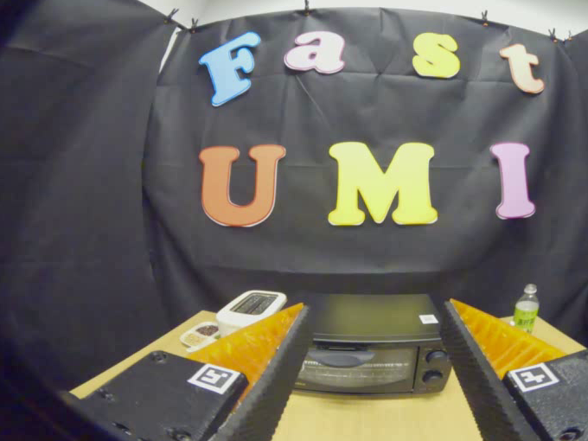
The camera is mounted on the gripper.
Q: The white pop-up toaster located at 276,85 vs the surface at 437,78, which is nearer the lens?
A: no white pop-up toaster in this image
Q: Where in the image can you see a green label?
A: 525,310
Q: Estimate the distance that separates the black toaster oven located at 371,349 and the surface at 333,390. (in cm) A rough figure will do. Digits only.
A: 15
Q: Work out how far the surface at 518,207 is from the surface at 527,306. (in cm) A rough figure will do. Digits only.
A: 45
